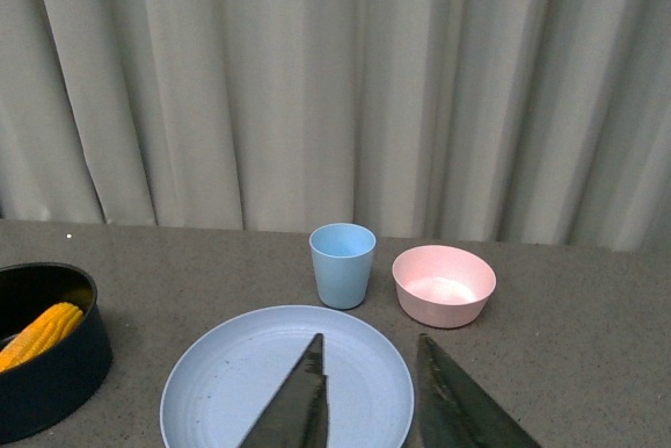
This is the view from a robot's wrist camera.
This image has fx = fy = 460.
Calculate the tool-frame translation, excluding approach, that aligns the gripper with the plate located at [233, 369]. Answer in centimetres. left by 9.9 centimetres / down by 27.5 centimetres
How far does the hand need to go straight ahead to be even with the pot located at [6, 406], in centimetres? 18.3 centimetres
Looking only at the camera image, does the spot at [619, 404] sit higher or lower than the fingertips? lower
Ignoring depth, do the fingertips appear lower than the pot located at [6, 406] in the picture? nope
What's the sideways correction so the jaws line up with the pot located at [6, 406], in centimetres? left by 27.2 centimetres
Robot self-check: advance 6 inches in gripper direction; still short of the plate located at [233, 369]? yep
